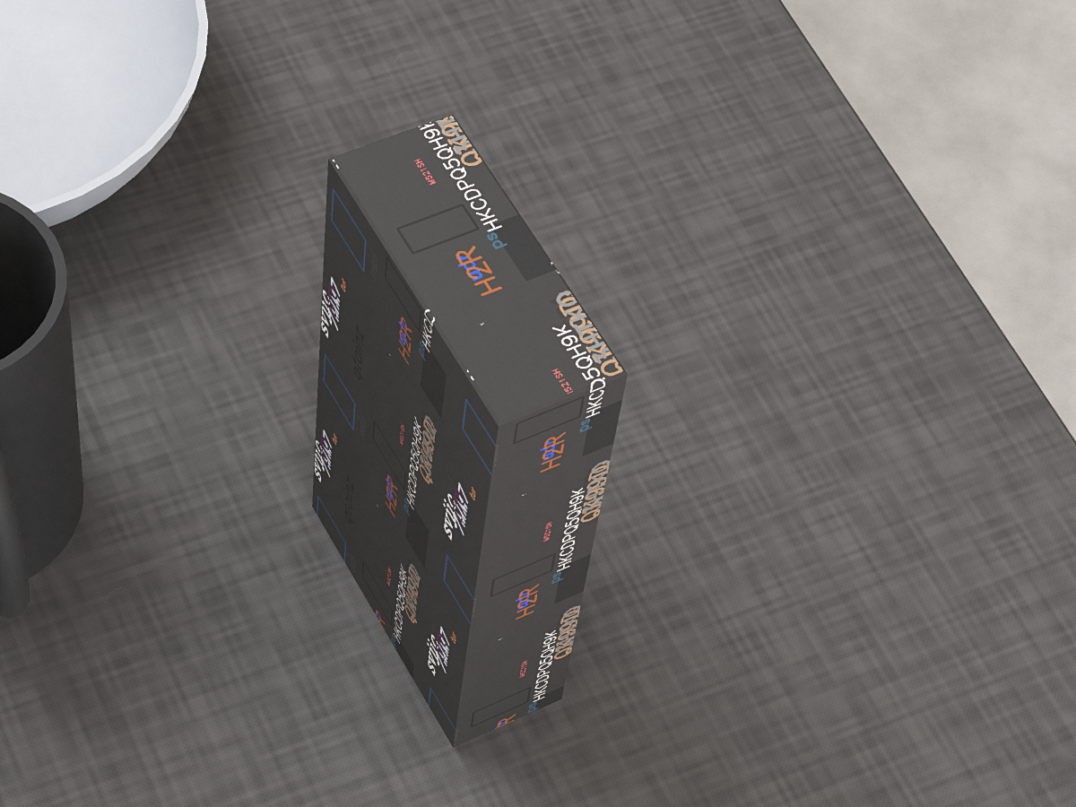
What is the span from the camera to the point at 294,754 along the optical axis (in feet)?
2.656

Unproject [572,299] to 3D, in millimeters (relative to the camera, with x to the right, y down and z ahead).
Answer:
(9, -26, 701)

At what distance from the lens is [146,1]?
93.8cm

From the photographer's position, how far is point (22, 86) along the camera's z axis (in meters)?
0.939

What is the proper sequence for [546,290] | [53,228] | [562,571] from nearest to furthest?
[546,290], [562,571], [53,228]

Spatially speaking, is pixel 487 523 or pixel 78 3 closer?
pixel 487 523

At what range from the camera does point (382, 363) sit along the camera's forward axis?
2.436 ft

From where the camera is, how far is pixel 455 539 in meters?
0.741

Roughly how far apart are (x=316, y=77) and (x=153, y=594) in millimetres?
213

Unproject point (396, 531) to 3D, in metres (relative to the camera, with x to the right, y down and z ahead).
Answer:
(-0.040, 0.036, 0.787)

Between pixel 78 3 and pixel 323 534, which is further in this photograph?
pixel 78 3

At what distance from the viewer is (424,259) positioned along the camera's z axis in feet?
2.310

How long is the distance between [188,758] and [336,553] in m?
0.082

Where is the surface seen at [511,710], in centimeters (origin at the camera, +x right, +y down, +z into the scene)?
(-0.8, 9.0, 81.5)

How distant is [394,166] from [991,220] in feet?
4.061

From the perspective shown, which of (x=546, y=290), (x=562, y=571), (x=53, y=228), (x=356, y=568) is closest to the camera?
(x=546, y=290)

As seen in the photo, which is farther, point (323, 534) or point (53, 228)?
point (53, 228)

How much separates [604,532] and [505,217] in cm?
17.5

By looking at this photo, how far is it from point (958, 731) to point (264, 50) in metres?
0.338

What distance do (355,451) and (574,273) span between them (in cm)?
15.2

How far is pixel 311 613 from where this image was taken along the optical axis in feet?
2.746

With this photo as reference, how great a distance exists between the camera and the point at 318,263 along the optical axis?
35.94 inches

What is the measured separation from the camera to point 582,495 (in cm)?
73.0
